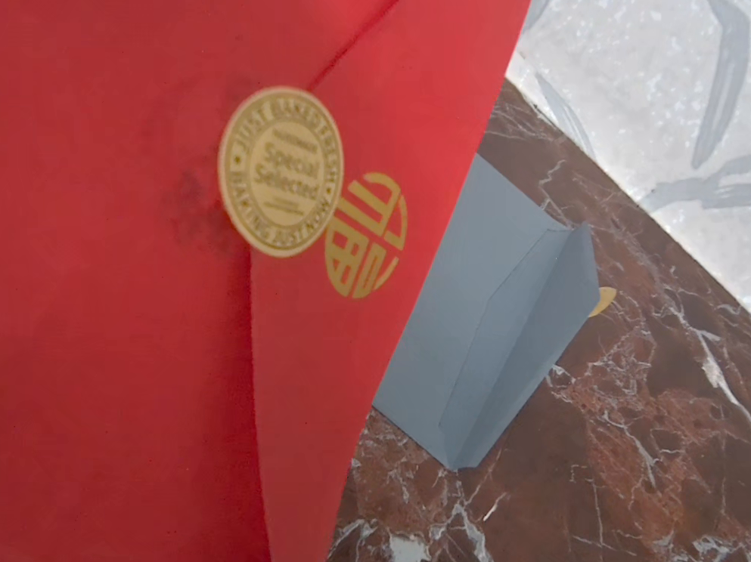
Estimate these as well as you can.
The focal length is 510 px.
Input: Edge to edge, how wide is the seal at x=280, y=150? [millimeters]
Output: around 21 millimeters
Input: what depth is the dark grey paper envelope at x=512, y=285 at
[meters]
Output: around 0.355 meters
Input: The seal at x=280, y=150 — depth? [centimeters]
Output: around 8.5 centimeters
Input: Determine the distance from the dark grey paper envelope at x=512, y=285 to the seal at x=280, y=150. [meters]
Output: around 0.283 meters
